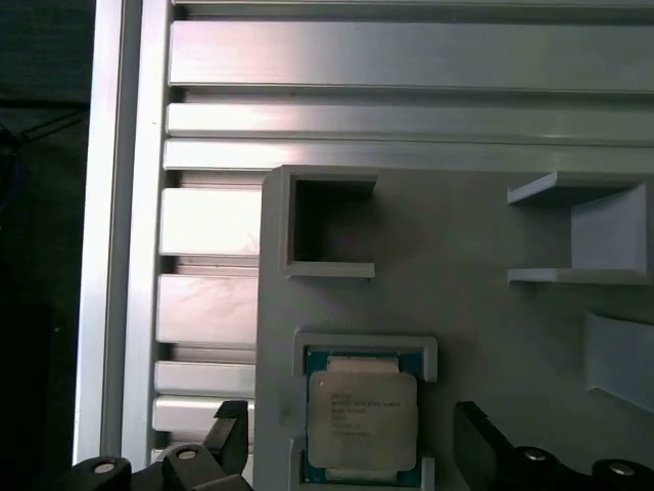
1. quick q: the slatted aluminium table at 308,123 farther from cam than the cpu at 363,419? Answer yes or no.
Yes
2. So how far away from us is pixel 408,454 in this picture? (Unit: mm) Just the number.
158
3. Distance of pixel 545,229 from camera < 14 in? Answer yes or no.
Yes
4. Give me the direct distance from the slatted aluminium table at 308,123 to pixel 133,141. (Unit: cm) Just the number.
8.3
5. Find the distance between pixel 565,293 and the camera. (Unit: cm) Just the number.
17.3
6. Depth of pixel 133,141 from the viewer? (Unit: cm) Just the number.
19.1
